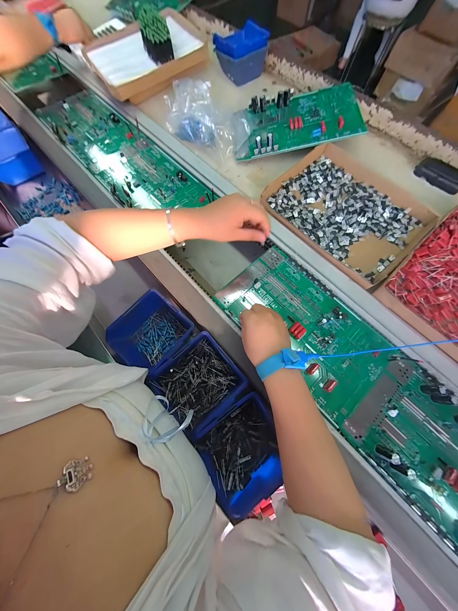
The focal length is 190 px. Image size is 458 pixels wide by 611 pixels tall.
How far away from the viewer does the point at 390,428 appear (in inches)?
12.35

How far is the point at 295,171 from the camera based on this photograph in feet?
1.542

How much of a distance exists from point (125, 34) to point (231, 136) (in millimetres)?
603

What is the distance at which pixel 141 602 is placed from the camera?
0.448ft

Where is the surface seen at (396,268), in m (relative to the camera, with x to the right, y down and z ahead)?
(0.320, -0.070, 0.370)

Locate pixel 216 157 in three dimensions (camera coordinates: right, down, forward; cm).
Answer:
(-3.4, -39.6, 52.0)

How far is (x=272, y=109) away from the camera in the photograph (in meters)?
0.544

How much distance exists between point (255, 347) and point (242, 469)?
0.212 m

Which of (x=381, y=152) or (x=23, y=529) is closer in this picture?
(x=23, y=529)

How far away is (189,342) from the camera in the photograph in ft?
1.121

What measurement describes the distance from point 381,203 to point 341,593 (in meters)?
0.604

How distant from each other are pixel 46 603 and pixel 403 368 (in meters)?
0.488

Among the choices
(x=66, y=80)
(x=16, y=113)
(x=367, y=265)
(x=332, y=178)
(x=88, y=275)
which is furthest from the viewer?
(x=66, y=80)

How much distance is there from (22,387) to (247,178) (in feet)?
1.905

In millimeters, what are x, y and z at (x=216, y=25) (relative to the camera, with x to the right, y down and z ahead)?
(-43, -960, 666)

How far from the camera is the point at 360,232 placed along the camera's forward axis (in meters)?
0.426

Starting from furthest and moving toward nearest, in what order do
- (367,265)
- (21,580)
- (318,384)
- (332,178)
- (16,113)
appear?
(16,113) > (332,178) > (367,265) > (318,384) > (21,580)

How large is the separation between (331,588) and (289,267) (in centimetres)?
40.7

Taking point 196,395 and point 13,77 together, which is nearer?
point 196,395

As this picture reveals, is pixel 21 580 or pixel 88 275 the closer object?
pixel 21 580

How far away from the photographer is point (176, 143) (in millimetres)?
548

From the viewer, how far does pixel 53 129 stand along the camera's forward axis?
0.553m

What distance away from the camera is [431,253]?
394 mm
